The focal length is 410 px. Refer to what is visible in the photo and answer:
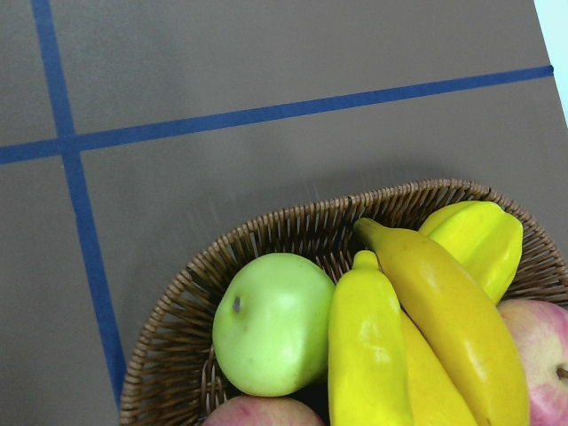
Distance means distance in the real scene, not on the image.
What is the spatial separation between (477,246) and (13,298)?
0.257 m

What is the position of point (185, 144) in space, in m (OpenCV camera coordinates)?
(-0.062, -0.043, 0.260)

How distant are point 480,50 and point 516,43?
0.041m

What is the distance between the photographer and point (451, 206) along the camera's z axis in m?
0.249

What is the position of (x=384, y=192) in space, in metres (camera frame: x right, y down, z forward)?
(0.060, -0.012, 0.244)

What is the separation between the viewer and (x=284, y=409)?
0.648ft

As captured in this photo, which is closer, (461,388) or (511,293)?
(461,388)

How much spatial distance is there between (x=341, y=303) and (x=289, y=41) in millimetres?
193

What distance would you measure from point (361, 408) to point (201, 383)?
10.6 centimetres

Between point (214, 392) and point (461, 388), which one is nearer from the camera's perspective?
point (461, 388)

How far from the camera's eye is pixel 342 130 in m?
0.293

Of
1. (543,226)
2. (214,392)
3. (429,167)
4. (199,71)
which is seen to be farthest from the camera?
(543,226)

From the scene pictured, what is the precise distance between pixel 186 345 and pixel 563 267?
0.244 m

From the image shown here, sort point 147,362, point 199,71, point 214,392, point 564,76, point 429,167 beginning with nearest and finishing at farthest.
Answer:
point 147,362
point 214,392
point 199,71
point 429,167
point 564,76

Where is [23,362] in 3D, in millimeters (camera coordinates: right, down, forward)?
(-142, 82, 222)

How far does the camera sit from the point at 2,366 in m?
0.219

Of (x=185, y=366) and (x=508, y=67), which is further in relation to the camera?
(x=508, y=67)

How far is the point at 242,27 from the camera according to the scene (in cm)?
27.9

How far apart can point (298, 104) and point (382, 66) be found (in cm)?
7.7

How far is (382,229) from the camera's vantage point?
228 millimetres

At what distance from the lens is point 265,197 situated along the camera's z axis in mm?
271

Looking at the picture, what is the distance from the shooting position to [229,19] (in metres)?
0.277

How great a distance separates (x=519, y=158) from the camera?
33.8cm
